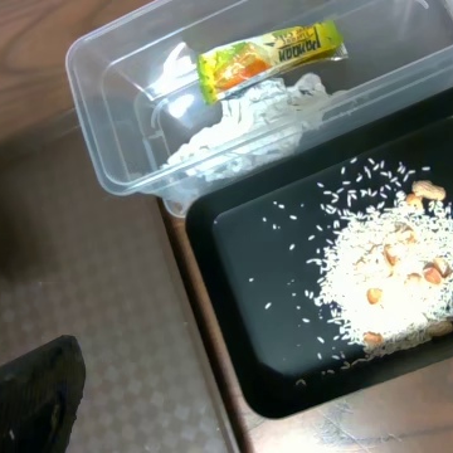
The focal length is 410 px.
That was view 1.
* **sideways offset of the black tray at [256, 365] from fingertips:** Left by 2 cm
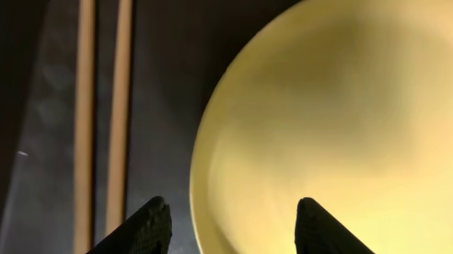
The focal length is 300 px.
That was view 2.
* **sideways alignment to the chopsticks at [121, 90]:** Left by 5 cm
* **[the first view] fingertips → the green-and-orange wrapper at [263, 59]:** 32 cm
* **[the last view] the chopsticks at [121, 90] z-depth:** 14 cm
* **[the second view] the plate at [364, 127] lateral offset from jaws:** Right by 7 cm
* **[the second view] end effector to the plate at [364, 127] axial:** 6 cm
